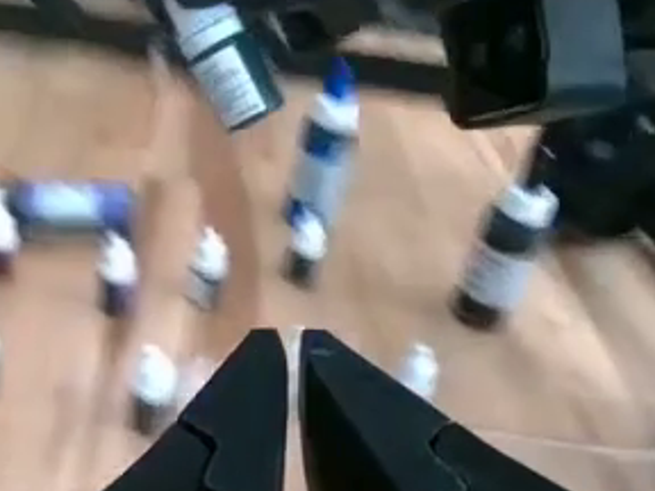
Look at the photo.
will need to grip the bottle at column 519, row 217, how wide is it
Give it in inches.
I'd estimate 1.3 in.
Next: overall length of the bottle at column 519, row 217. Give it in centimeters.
It measures roughly 11.6 cm.
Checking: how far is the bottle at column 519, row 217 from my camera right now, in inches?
I'd estimate 16.5 in.
